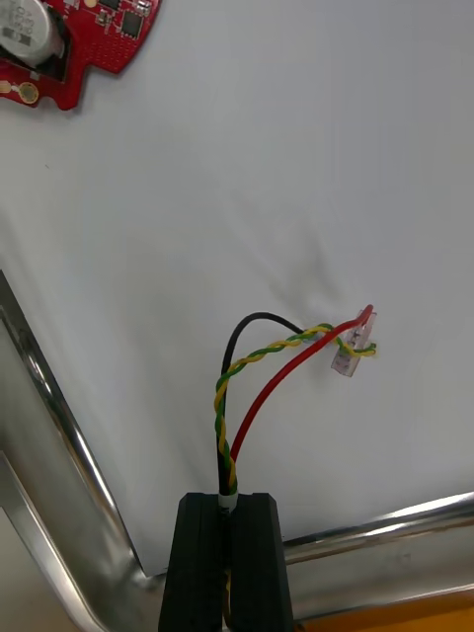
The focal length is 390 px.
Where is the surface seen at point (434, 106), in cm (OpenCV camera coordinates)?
(6.8, -6.9, 12.7)

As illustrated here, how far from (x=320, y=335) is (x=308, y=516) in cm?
8.8

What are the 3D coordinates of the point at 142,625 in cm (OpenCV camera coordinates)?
(-3.7, 13.5, 16.8)

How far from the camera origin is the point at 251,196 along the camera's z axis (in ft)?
0.45

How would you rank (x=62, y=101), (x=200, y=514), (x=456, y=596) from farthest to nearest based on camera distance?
(x=456, y=596) → (x=62, y=101) → (x=200, y=514)

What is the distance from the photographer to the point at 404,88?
12.6 centimetres

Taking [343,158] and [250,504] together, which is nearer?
[250,504]

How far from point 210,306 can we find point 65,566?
118 mm

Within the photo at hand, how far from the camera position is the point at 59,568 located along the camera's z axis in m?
0.15

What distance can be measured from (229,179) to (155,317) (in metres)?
0.06

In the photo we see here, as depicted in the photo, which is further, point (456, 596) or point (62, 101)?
point (456, 596)

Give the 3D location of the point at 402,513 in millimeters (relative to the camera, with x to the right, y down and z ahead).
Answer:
(79, 90, 174)

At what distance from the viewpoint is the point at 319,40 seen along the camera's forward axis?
122mm

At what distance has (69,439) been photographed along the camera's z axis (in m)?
0.16

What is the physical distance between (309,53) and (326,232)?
0.188 feet

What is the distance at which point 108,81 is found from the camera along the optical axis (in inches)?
4.99

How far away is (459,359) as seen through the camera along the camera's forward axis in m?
0.15

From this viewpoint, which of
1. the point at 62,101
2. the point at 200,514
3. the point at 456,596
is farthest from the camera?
the point at 456,596

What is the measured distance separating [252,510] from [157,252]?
3.59 inches

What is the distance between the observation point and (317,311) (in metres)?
0.15

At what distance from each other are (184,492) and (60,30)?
178mm

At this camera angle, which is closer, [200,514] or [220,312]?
[200,514]

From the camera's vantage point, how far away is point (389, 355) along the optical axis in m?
0.15
